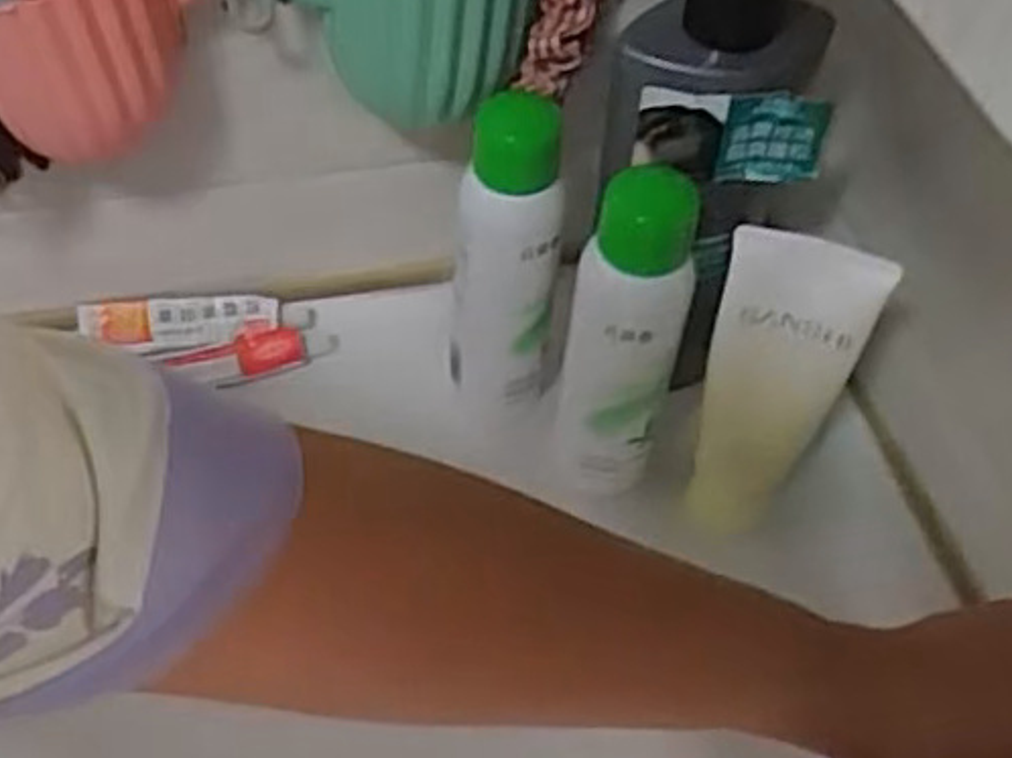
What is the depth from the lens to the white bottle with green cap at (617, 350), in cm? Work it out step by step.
Edge pixels: (665, 164), (581, 492)
Real size parallel to the image plane: about 14.3 cm
Size in pixels = sqrt((665 - 581)^2 + (492 - 164)^2) = 339 px
Focal length: about 1230 px
Depth = focal length * real size / size in pixels = 1230 * 14.3 / 339 = 51.9 cm
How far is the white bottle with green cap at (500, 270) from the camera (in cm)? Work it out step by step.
Edge pixels: (518, 90), (498, 411)
Real size parallel to the image plane: about 14.2 cm
Size in pixels = sqrt((518 - 498)^2 + (411 - 90)^2) = 322 px
Depth = focal length * real size / size in pixels = 1230 * 14.2 / 322 = 54.2 cm
